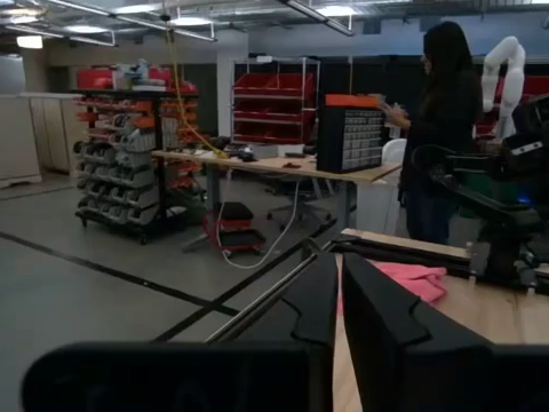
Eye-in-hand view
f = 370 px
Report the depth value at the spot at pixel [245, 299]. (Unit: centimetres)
261.9 cm.
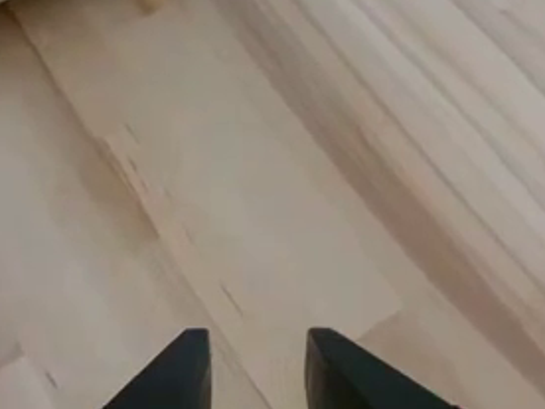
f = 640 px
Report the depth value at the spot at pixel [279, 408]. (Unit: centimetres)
32.1 cm.
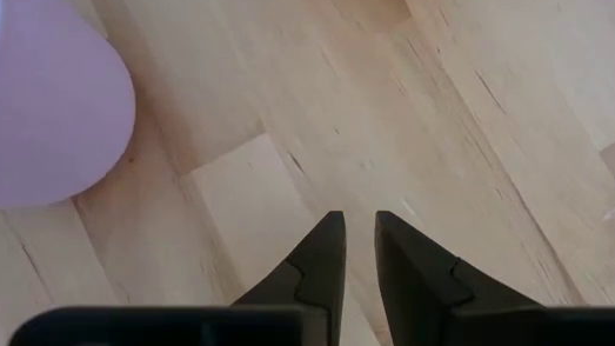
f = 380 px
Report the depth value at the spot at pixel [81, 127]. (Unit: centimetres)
13.7 cm.
